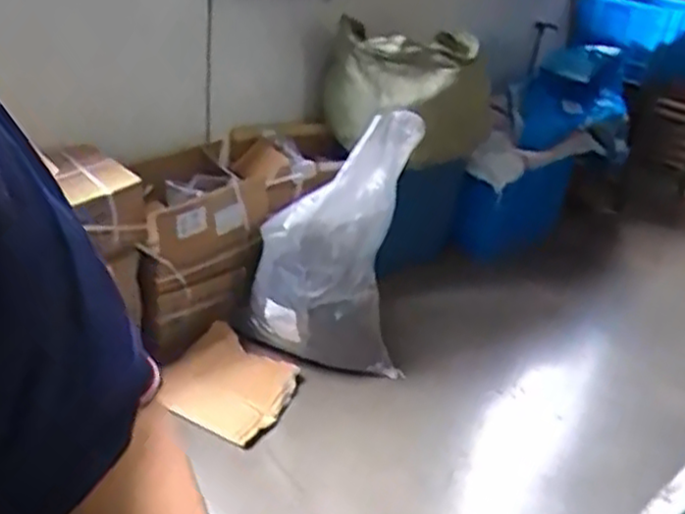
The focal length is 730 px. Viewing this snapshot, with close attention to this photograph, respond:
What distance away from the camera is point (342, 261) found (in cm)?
178.3

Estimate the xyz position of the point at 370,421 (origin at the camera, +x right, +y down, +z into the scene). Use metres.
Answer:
(0.066, 0.389, 1.731)

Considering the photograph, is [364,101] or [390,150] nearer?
[390,150]

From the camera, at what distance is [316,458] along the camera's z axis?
64.35 inches

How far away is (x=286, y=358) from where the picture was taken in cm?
188.5

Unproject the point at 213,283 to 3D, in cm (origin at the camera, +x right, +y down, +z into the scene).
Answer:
(-35.8, 7.5, 202.8)

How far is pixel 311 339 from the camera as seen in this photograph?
1837mm

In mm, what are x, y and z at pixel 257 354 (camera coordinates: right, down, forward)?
(-221, 254, 1904)

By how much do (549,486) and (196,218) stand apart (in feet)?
3.436

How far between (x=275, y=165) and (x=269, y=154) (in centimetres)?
4.6

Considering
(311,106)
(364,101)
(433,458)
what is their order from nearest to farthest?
(433,458), (364,101), (311,106)

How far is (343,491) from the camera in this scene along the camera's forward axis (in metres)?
1.553

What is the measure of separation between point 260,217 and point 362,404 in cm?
60.1

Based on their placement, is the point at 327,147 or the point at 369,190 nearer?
the point at 369,190

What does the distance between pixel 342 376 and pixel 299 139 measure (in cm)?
82.8

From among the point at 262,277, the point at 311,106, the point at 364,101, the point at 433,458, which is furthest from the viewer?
the point at 311,106

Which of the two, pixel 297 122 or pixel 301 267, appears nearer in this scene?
pixel 301 267

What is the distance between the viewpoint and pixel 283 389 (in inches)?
71.18

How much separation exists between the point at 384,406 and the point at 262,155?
783 mm

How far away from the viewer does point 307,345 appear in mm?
1848

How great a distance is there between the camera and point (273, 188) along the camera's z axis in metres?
2.022

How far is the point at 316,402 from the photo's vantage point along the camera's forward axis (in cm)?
179.9

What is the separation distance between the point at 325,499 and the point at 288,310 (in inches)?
19.50
